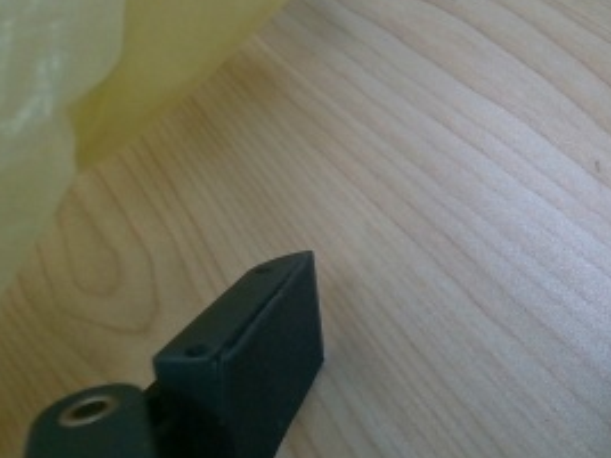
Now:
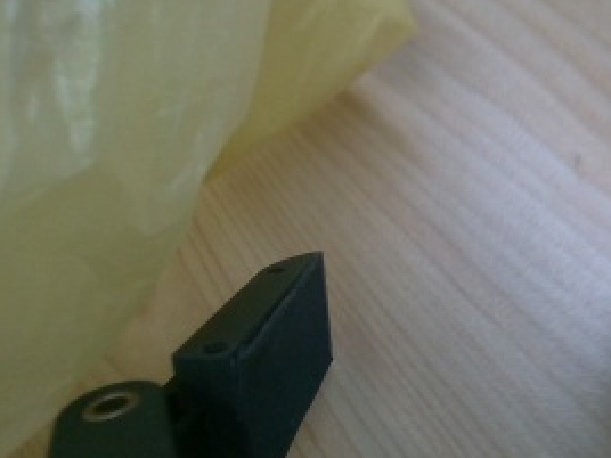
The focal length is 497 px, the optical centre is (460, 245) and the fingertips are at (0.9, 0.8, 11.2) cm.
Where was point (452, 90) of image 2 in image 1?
[465, 98]
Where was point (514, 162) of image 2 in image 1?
[531, 170]
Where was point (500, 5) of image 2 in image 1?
[512, 12]
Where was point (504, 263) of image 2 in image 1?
[522, 272]
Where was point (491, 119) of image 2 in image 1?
[506, 127]
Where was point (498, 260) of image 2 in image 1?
[514, 270]
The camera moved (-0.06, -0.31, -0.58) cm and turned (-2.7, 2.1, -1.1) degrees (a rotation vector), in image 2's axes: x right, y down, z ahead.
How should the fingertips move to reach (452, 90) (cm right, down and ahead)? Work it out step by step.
Match in image 1: (465, 98)
Lens distortion: small
Corrected for the turn = (465, 98) rotated by (2.7, -2.1, 1.1) degrees = (450, 72)
Shift in y = 72 - 90 = -18 px
Pixels from centre = 72 - 245 = -173 px
Depth = (focal length * move down - pixels from centre * move ahead) / shift = (497 * (-0.31) - (-173) * (-0.58)) / (-18) = (-154.07 - 100.34) / (-18) = -254.41 / (-18) = 14.1 cm
Right of the camera = (x - centre x) * depth / focal length = (452 - 460) * 14.1 / 497 = -0.2 cm
Down from the camera = (y - centre y) * depth / focal length = (90 - 245) * 14.1 / 497 = -4.4 cm
Offset = (right, down, depth) - fingertips = (-0.2, -4.4, 14.1) - (0.9, 0.8, 11.2) = (-1.1, -5.2, 2.9) cm
Between the fingers? no
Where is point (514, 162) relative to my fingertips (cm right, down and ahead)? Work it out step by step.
Match in image 1: (531, 170)
Lens distortion: small
Corrected for the turn = (531, 170) rotated by (2.7, -2.1, 1.1) degrees = (515, 147)
Shift in y = 147 - 162 = -15 px
Pixels from centre = 147 - 245 = -98 px
Depth = (focal length * move down - pixels from centre * move ahead) / shift = (497 * (-0.31) - (-98) * (-0.58)) / (-15) = (-154.07 - 56.84) / (-15) = -210.91 / (-15) = 14.1 cm
Right of the camera = (x - centre x) * depth / focal length = (514 - 460) * 14.1 / 497 = 1.5 cm
Down from the camera = (y - centre y) * depth / focal length = (162 - 245) * 14.1 / 497 = -2.4 cm
Offset = (right, down, depth) - fingertips = (1.5, -2.4, 14.1) - (0.9, 0.8, 11.2) = (0.6, -3.2, 2.9) cm
Between the fingers? no
